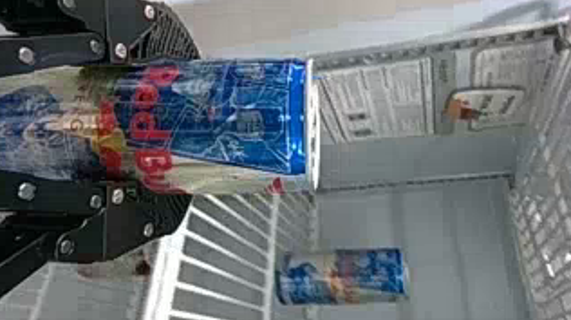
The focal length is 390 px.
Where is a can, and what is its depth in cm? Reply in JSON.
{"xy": [340, 277], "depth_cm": 38.5}
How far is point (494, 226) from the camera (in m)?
0.536
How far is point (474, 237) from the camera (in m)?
0.537
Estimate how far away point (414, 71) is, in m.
0.354
